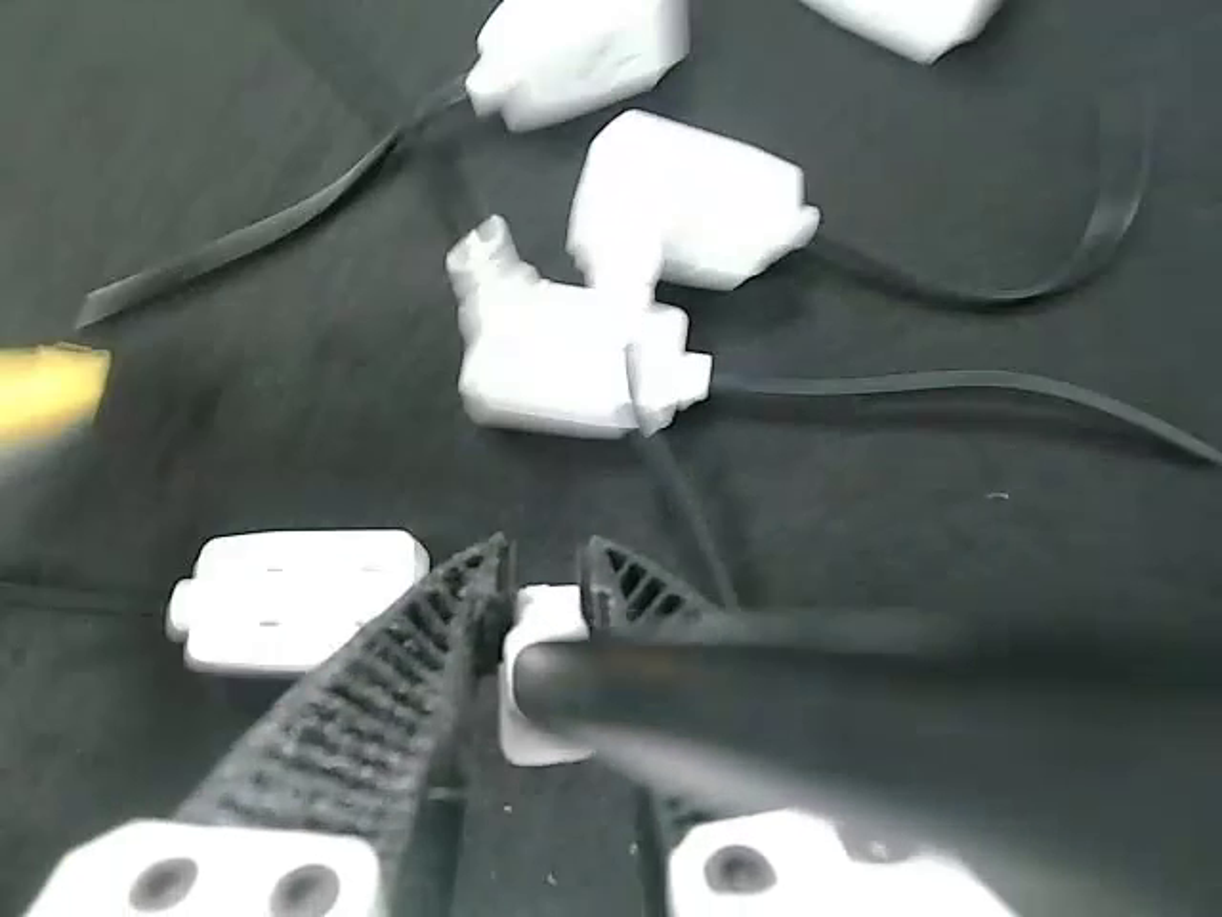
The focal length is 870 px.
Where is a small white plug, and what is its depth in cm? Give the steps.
Pixel: (545, 362)
Edge pixels: (528, 428), (594, 290)
Size in pixels = √((594 − 528)² + (428 − 290)²) = 153 px
Real size ≈ 3.8 cm
Depth = focal length × real size / size in pixels = 870 × 3.8 / 153 = 21.6 cm
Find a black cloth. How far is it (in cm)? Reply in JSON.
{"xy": [281, 400], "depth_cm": 22.5}
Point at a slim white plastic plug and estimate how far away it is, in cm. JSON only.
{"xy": [919, 29], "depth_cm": 25.3}
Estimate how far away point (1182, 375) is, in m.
0.222
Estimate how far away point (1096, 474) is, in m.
0.214
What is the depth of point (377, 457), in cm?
21.9
